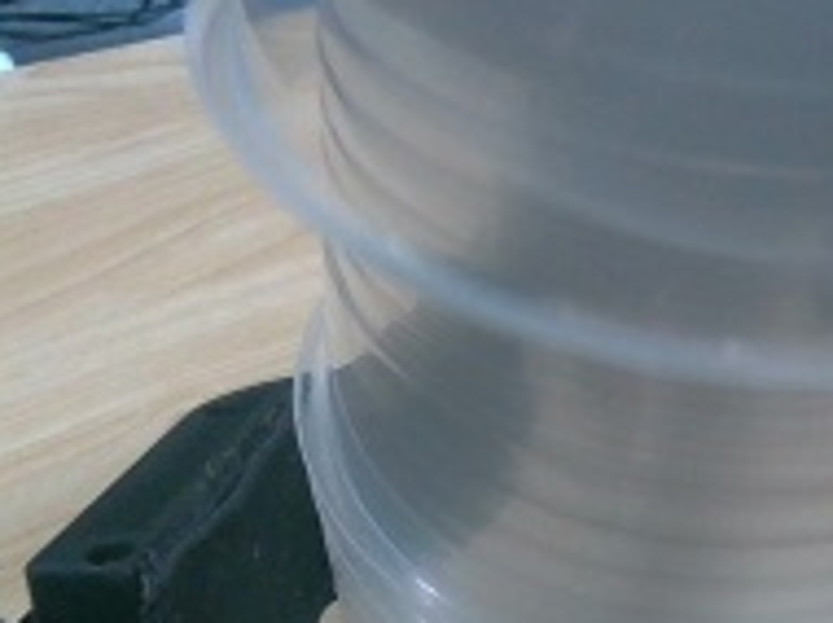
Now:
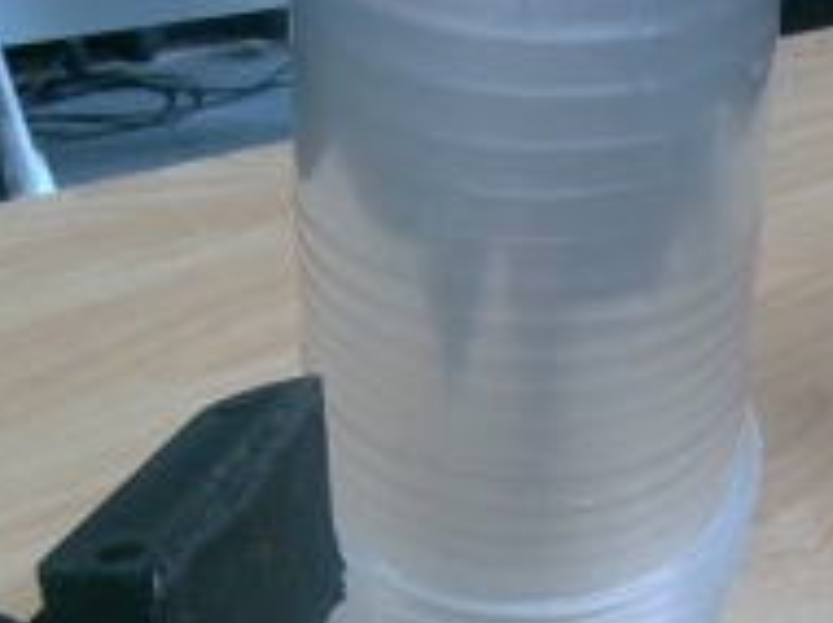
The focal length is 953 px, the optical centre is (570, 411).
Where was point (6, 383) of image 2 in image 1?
out of view
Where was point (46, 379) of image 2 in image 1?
out of view
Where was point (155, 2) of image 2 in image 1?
out of view
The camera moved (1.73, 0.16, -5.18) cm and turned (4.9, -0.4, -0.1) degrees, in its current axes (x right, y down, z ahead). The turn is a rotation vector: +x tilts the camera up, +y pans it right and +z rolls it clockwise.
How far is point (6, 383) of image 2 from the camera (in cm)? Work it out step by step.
Same point in image 1: out of view, so can't triangulate
Estimated depth ≈ 28.6 cm
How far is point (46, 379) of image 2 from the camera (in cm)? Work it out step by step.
Same point in image 1: out of view, so can't triangulate
Estimated depth ≈ 28.9 cm
